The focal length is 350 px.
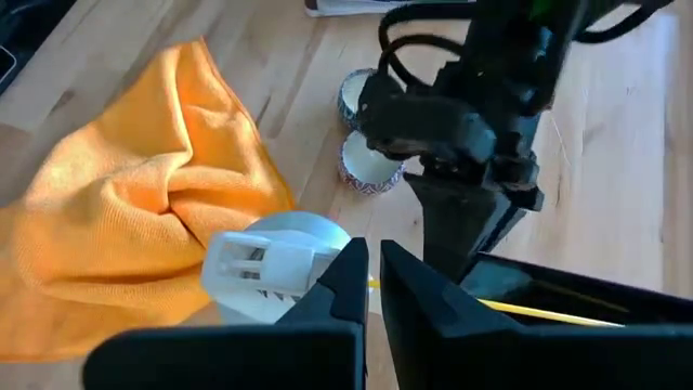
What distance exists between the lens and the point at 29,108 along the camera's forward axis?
341 millimetres

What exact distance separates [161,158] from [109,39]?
196mm

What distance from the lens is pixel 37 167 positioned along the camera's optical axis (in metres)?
0.324

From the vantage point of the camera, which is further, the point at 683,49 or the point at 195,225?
the point at 683,49

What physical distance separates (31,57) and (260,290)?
16.70 inches

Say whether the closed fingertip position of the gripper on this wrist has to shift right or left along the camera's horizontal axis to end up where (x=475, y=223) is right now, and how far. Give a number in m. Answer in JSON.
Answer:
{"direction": "right", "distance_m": 0.061}

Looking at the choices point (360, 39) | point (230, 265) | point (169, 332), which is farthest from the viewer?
point (360, 39)

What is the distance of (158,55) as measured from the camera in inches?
13.24

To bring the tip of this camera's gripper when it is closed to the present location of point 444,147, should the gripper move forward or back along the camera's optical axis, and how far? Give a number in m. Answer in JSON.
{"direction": "forward", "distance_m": 0.034}

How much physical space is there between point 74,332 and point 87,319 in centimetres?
1.3

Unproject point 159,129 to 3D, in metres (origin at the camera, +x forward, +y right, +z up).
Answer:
(0.312, -0.170, 0.060)

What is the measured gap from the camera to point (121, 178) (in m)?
0.252

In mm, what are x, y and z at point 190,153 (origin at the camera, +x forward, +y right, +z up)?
(304, -138, 37)

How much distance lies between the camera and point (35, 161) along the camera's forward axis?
32.5 centimetres

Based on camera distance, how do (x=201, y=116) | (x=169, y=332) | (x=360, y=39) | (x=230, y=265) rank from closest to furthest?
(x=169, y=332) < (x=230, y=265) < (x=201, y=116) < (x=360, y=39)

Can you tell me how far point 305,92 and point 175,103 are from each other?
0.125 m

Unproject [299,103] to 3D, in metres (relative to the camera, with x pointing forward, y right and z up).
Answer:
(0.359, -0.050, 0.095)

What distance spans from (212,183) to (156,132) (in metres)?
0.083

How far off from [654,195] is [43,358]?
55.9cm

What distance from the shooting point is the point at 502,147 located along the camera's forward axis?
0.613 ft

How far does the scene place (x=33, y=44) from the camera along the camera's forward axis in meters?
0.359

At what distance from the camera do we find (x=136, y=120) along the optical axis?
0.319 m

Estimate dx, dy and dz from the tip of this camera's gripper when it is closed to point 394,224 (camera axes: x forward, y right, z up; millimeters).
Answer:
(215, 33, -9)

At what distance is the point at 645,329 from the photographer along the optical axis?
0.037 meters

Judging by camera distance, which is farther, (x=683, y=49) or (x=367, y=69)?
(x=683, y=49)

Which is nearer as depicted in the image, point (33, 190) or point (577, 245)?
point (33, 190)

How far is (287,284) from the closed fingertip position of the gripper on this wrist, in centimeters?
3.2
